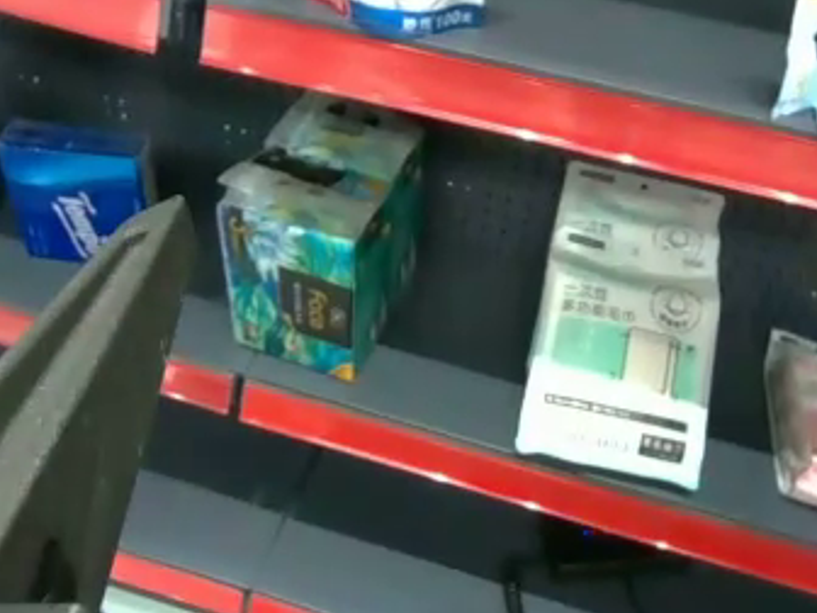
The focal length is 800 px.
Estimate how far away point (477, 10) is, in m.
0.535
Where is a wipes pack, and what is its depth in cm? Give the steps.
Pixel: (618, 387)
Edges: (541, 309), (714, 340)
Apparent size = √((714 − 541)² + (340 − 309)²) = 176 px
True size ≈ 17.3 cm
Depth = focal length × true size / apparent size = 800 × 17.3 / 176 = 78.6 cm
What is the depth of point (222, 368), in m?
0.830
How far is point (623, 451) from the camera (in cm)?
74.6
